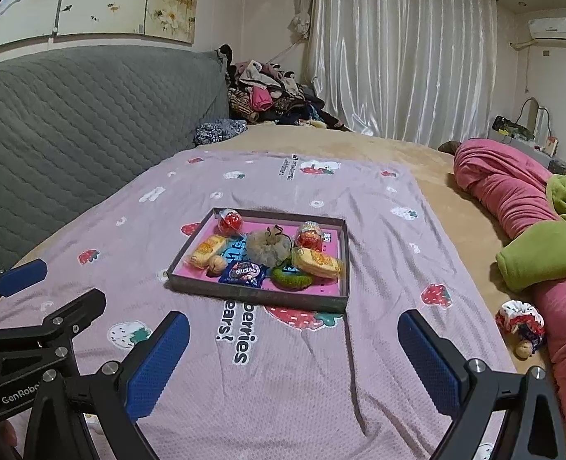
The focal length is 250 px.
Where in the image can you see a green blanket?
(545, 252)

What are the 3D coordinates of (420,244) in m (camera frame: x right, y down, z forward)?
(0.308, 0.030, 0.510)

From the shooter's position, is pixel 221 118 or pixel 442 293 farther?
pixel 221 118

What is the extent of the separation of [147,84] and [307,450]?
1.297 meters

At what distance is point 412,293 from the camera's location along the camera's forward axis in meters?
0.382

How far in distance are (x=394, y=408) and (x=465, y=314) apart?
0.226 m

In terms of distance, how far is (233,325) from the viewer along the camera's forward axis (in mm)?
349

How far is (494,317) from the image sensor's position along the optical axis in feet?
1.073

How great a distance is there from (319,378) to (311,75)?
8.758ft

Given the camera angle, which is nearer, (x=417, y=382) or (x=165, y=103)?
(x=417, y=382)

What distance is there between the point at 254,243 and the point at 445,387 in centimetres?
41.1

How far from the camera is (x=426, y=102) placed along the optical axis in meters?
2.147

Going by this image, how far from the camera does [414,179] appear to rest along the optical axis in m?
0.849

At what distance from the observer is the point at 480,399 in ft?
0.143

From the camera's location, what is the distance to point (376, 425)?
8.14 inches

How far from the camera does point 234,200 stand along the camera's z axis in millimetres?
650

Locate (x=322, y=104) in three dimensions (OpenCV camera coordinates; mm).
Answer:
(350, -1162, 2129)

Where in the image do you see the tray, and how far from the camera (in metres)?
[257, 293], 0.378 metres

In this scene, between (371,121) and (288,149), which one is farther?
(371,121)
